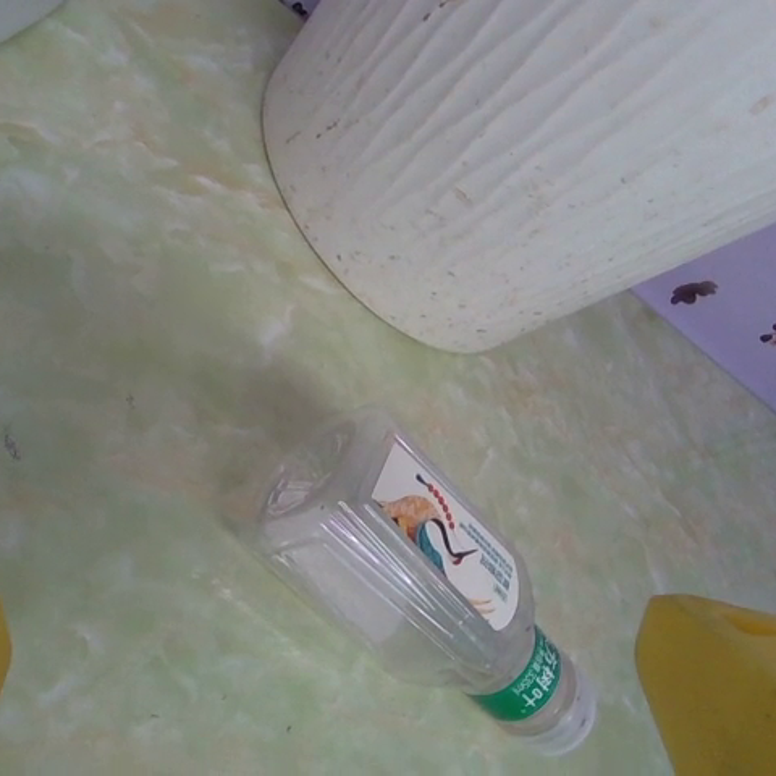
| the labelled bottle at (362, 526) width (real) (inches) | 2.6 |
| true length of the labelled bottle at (362, 526) (inches) | 6.3 |
